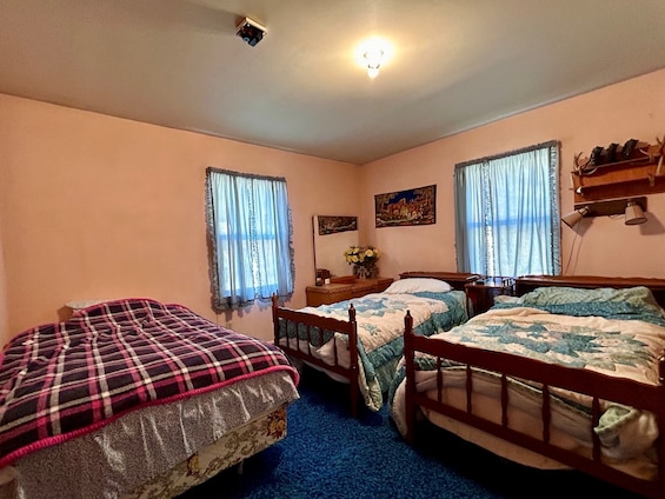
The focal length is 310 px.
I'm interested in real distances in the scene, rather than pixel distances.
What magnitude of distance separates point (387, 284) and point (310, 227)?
138cm

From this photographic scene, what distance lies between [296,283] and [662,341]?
3.19 metres

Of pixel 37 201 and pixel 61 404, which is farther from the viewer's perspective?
pixel 37 201

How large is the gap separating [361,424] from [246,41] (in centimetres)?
254

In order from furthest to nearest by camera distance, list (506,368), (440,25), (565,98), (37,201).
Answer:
(565,98) > (37,201) > (440,25) > (506,368)

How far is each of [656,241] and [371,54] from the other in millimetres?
2737

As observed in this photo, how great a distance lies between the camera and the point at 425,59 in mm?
2169

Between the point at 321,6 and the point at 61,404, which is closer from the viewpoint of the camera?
the point at 61,404

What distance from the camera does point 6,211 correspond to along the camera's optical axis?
221 centimetres

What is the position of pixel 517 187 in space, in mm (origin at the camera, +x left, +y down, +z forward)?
(-1903, -633, 3301)

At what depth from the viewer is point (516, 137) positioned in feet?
10.9

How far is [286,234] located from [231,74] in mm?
1950

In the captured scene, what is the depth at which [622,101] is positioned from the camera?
2.74 m

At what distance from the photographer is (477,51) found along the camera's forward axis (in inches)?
83.4

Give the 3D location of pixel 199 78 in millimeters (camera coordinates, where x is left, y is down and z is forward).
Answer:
(978, -1247, 2234)

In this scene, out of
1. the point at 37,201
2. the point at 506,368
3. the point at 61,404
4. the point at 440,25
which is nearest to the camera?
the point at 61,404

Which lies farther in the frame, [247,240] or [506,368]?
[247,240]

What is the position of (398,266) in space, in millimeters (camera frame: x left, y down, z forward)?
(-938, 255, 4473)

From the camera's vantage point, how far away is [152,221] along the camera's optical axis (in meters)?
2.91

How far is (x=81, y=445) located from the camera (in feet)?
3.48

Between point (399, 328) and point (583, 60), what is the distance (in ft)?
7.78

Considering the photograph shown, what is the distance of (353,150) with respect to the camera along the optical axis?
419 centimetres

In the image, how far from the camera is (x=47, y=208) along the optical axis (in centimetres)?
239
